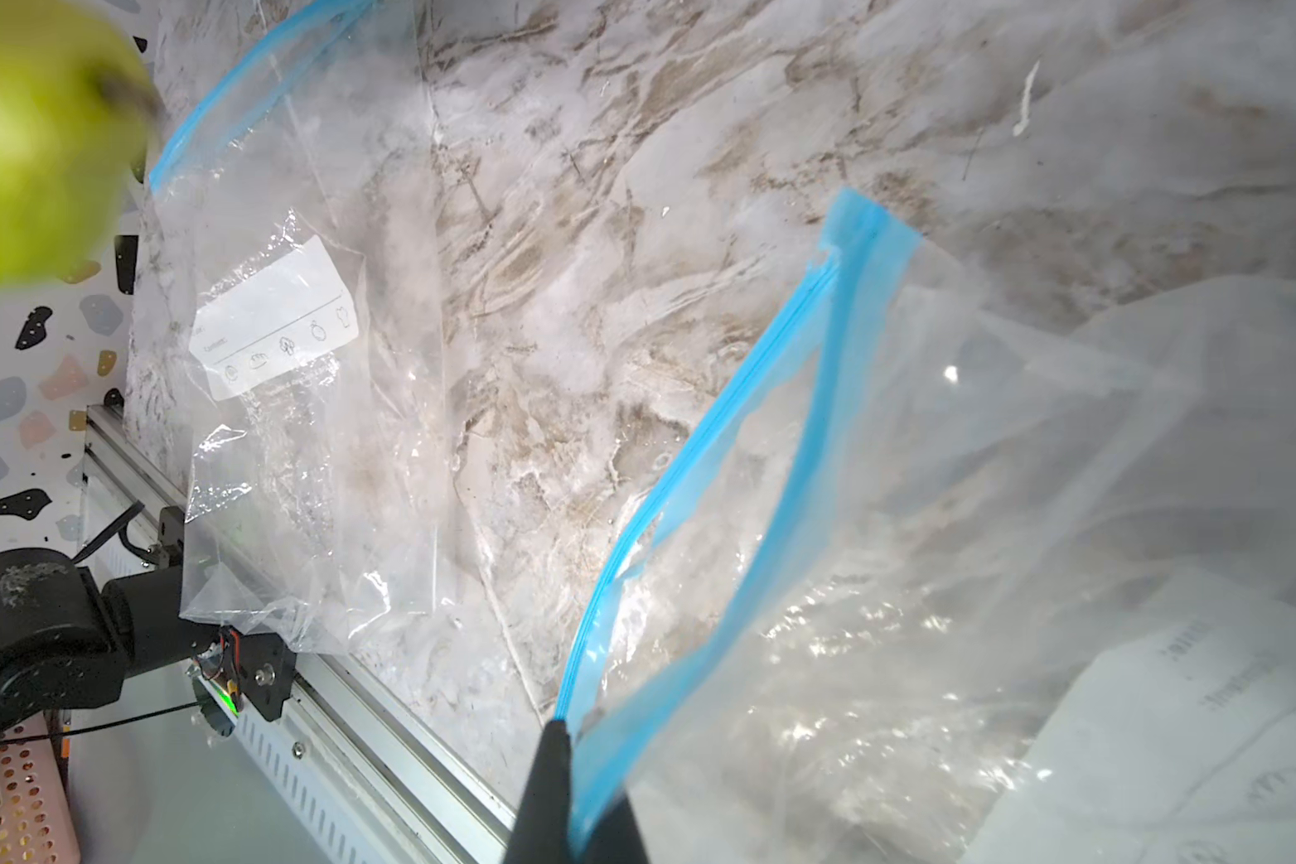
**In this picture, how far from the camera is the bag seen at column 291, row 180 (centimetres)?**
About 36.0 centimetres

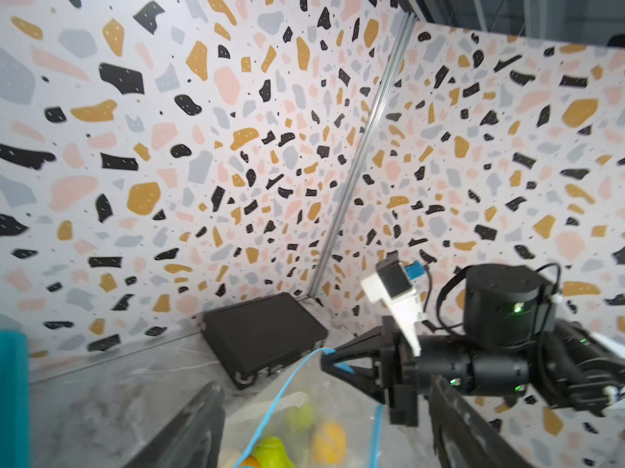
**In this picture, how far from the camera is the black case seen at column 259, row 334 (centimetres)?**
About 66.8 centimetres

